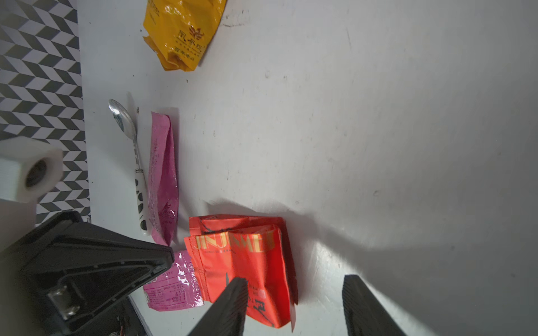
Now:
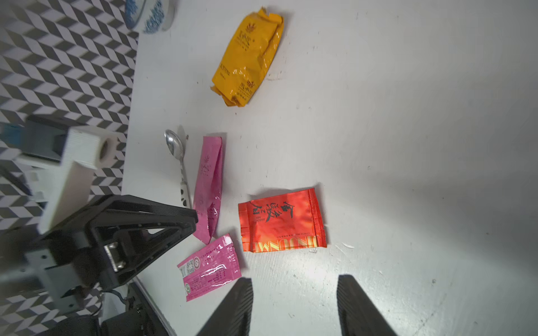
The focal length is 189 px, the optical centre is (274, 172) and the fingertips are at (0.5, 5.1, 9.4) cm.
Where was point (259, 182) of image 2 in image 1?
[219, 186]
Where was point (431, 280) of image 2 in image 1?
out of view
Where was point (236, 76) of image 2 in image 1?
[169, 19]
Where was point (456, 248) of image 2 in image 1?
out of view
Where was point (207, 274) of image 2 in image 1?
[165, 291]
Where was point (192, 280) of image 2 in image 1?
[151, 293]
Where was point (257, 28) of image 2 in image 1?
out of view
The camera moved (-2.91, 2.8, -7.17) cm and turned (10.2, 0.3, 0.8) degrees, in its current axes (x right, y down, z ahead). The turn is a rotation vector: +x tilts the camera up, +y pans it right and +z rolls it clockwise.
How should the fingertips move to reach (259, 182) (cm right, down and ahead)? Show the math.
In image 1: (219, 186)
Lens distortion: small
Without the rotation = (219, 186) rotated by (-10.2, -0.3, -0.8) degrees = (217, 222)
Shift in x = 217 - 259 = -42 px
Pixels from centre = 217 - 274 = -57 px
Depth = (focal length * move right - pixels from centre * move ahead) / shift = (189 * (-2.91) - (-57) * (-7.17)) / (-42) = (-549.99 - 408.69) / (-42) = -958.68 / (-42) = 22.8 cm
Right of the camera = (x - centre x) * depth / focal length = (259 - 274) * 22.8 / 189 = -1.8 cm
Down from the camera = (y - centre y) * depth / focal length = (182 - 172) * 22.8 / 189 = 1.2 cm
From the fingertips = (right, down, depth) - fingertips = (-1.8, 1.2, 22.8) - (0.5, 5.1, 9.4) = (-2.3, -3.9, 13.4) cm
Is that point where the fingertips would close? no
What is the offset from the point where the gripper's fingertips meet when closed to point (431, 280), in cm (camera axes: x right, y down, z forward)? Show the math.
In image 1: out of view, so can't triangulate
Estimated depth ~ 13.0 cm
Right of the camera ~ 10.8 cm
Down from the camera ~ 7.0 cm
From the fingertips = (right, down, depth) - fingertips = (10.8, 7.0, 13.0) - (0.5, 5.1, 9.4) = (10.3, 1.9, 3.6) cm
Is that point where the fingertips would close? no
